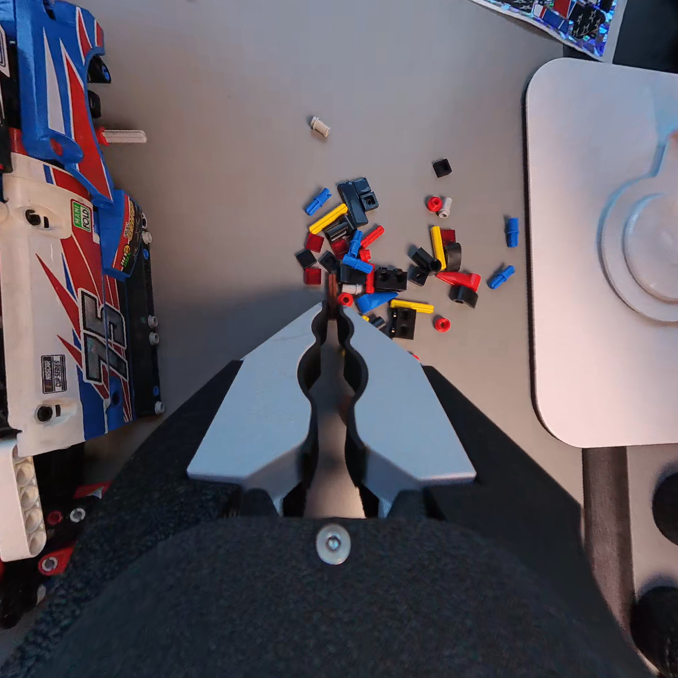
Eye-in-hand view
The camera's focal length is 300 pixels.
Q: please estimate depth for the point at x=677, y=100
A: 18.5 centimeters
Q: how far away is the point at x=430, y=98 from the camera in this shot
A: 16.6 centimeters
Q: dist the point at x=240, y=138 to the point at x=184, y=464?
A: 15.6 centimeters
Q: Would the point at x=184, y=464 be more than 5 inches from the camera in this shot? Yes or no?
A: No
